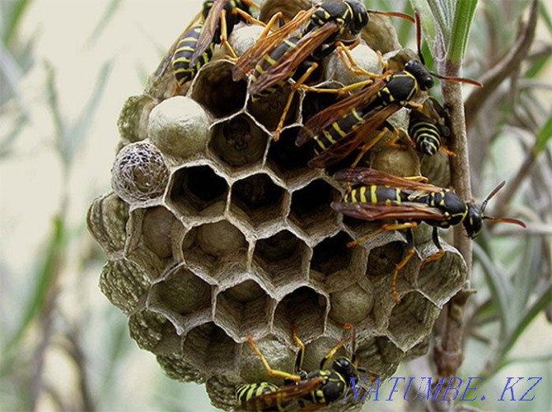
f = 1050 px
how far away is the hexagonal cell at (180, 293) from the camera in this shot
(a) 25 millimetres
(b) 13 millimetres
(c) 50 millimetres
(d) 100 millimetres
(d)
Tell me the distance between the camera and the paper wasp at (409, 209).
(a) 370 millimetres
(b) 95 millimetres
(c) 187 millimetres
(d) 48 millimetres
(b)
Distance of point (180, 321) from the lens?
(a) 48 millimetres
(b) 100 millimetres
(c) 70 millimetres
(b)
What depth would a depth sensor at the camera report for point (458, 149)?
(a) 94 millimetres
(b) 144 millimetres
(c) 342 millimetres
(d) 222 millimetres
(a)
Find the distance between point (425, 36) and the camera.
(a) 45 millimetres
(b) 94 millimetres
(b)
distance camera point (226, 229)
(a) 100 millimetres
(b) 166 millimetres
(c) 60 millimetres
(a)
